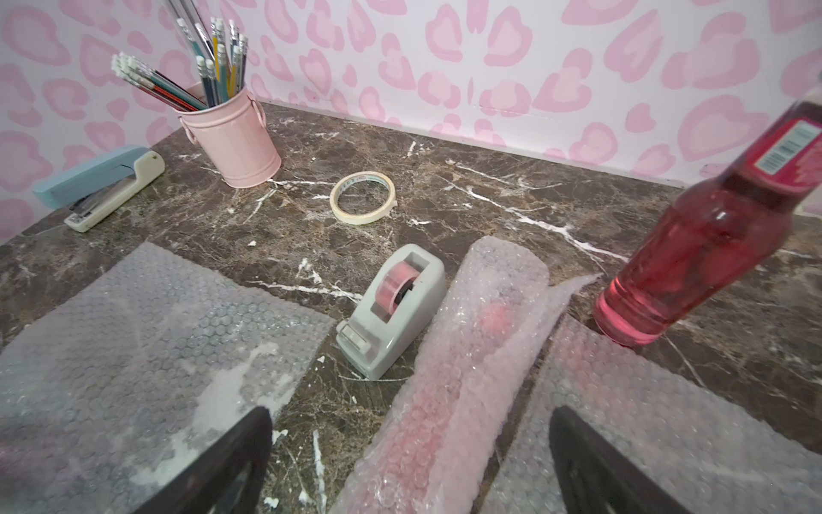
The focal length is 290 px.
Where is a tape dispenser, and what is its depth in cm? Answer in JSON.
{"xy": [403, 297], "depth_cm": 26.2}
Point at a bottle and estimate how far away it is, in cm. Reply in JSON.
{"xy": [726, 223], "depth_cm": 15.9}
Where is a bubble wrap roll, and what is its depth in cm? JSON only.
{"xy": [421, 466], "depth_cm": 17.1}
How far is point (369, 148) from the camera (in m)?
0.478
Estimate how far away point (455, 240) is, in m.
0.351
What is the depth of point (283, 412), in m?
0.257
